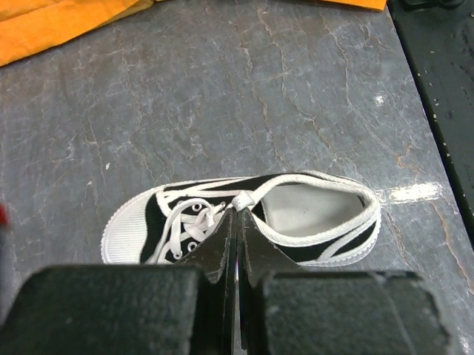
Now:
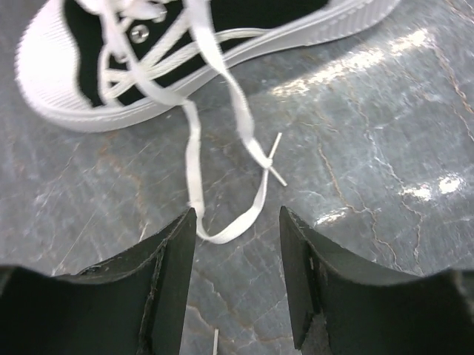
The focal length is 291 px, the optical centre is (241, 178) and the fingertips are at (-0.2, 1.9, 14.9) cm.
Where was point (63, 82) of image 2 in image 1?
[129, 254]
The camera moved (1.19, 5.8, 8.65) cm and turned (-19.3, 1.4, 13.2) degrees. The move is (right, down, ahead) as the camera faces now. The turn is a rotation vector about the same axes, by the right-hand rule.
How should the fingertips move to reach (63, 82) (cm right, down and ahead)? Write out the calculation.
Same point in image 1: (129, 254)
Lens distortion: small
Corrected for the turn = (129, 254) rotated by (19.3, -1.4, -13.2) degrees = (134, 179)
Disparity in y = 179 - 82 = 97 px
Pixels from centre = 179 - 178 = 1 px
Depth = (focal length * move down - pixels from centre * move ahead) / disparity = (291 * 5.8 - 1 * 8.65) / 97 = (1687.8 - 8.65) / 97 = 1679.15 / 97 = 17.3 cm
Right of the camera: about -10.7 cm
Down from the camera: about -5.8 cm
Offset = (right, down, depth) - fingertips = (-10.7, -5.8, 17.3) - (-0.2, 1.9, 14.9) = (-10.5, -7.7, 2.4) cm
Is that point where the fingertips would close? no
